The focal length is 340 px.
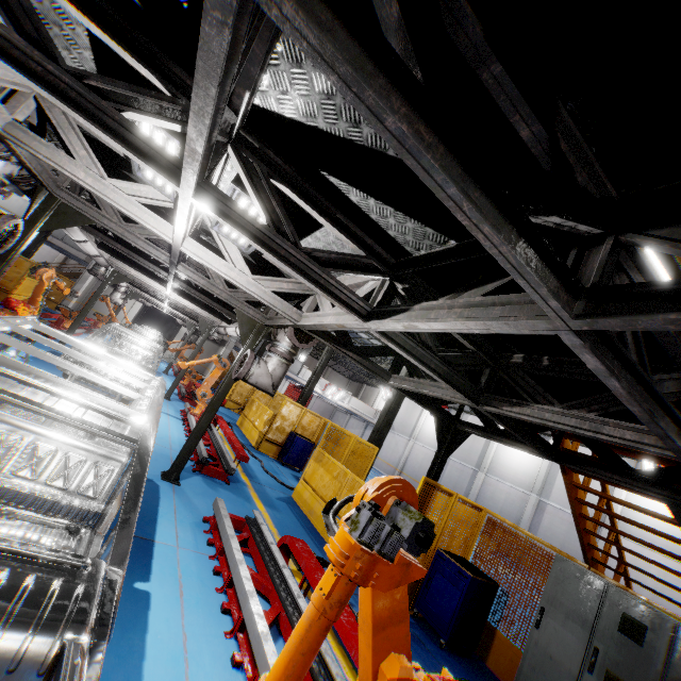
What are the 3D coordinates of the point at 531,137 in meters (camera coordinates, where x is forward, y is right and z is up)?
(1.63, 0.91, 0.97)

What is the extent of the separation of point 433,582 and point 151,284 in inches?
447

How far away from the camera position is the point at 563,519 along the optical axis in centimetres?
1981

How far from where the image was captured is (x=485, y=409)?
4.32m

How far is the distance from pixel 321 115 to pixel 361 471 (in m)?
9.88

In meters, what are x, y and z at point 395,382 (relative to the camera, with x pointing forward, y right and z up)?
(6.08, 0.98, -0.75)

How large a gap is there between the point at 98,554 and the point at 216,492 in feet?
16.3

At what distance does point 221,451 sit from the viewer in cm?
907

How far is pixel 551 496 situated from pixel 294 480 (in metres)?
18.0

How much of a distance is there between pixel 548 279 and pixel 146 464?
2.36 m

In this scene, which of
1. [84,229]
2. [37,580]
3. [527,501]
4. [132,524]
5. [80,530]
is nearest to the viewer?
[37,580]

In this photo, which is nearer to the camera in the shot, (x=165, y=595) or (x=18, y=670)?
(x=18, y=670)

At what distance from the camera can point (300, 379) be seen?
3103 centimetres

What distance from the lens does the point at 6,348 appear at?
3883mm

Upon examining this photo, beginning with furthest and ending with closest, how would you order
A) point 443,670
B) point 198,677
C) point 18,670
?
1. point 198,677
2. point 443,670
3. point 18,670

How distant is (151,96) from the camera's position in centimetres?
257

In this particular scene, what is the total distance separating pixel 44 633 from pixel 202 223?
542cm

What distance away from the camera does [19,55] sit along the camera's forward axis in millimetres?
2242

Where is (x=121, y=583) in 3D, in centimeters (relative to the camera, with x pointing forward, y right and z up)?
(154, -99, -110)

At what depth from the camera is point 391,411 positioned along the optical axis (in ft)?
41.7

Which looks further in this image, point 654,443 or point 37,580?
point 654,443

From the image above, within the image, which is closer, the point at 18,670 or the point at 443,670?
the point at 18,670

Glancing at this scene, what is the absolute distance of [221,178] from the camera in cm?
390
